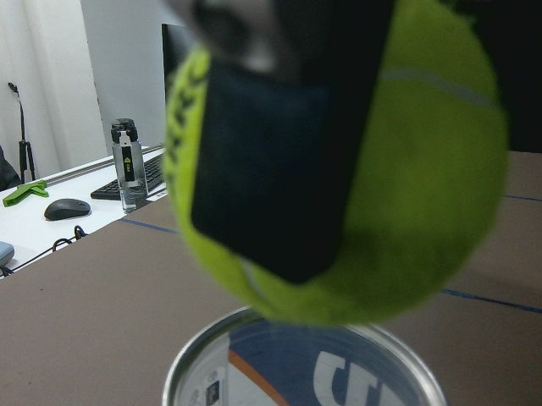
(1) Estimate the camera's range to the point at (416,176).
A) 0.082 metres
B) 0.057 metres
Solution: A
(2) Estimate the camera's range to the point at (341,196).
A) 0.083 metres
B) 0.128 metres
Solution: A
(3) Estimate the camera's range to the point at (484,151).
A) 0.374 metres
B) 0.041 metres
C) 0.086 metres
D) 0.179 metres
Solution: C
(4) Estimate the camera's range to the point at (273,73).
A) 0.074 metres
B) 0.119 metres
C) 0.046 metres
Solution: A
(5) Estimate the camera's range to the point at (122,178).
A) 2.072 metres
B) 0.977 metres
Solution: B
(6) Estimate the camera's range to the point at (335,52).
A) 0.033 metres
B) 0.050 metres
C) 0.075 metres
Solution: C
